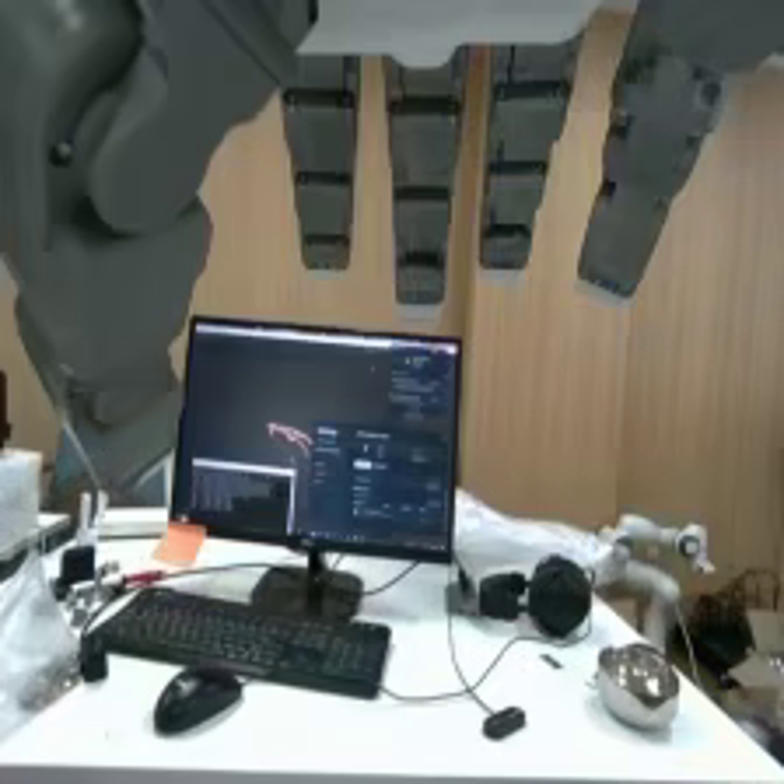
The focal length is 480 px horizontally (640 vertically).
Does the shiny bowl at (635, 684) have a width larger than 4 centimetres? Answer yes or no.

Yes.

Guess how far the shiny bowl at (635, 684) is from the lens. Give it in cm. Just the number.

63.0

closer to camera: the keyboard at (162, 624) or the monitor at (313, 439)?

keyboard

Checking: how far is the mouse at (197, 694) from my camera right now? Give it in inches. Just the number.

22.9

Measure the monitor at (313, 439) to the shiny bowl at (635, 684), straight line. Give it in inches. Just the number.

23.9

